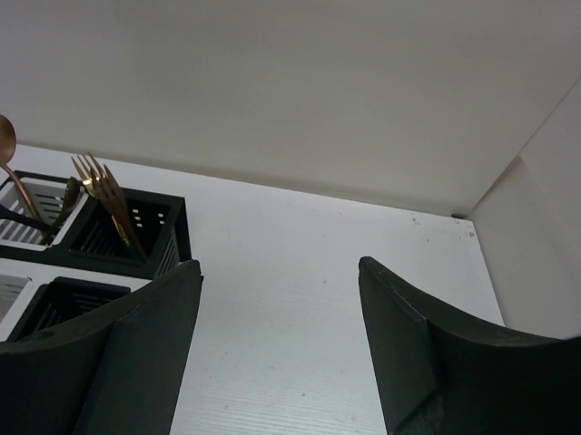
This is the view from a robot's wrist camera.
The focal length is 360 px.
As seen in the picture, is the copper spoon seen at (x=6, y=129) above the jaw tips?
Yes.
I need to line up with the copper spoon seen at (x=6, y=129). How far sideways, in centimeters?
Looks like 29.4 centimeters left.
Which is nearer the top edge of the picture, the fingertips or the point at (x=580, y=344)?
The fingertips are nearer the top of the picture than the point at (x=580, y=344).
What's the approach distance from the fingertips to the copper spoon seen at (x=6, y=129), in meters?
0.234 meters.
